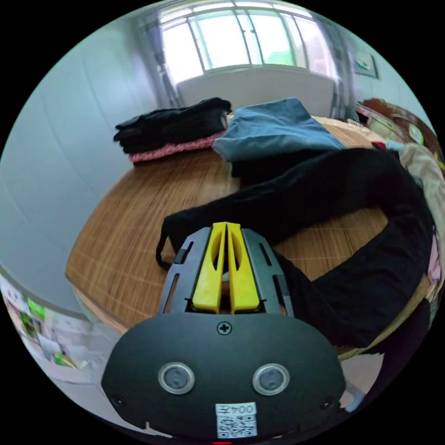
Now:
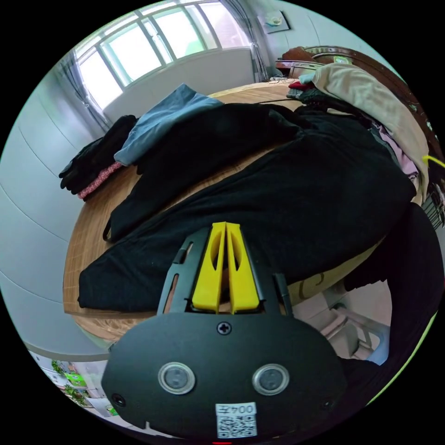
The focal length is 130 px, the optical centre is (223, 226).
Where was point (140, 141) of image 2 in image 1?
[258, 143]
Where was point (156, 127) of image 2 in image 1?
[282, 138]
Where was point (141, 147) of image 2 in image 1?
[256, 150]
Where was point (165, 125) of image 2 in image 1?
[295, 143]
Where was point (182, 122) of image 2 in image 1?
[312, 151]
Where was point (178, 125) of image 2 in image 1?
[306, 151]
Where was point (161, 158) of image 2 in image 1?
[276, 177]
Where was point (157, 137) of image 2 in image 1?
[281, 151]
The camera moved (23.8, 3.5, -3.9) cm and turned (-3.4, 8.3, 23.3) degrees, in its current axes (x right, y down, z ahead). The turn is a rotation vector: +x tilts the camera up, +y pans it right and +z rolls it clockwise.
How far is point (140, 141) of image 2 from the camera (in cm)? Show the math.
Match in image 1: (258, 143)
Lens distortion: too large to triangulate
Estimated depth ≈ 33.8 cm
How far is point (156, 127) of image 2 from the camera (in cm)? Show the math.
Match in image 1: (282, 138)
Lens distortion: too large to triangulate
Estimated depth ≈ 33.0 cm
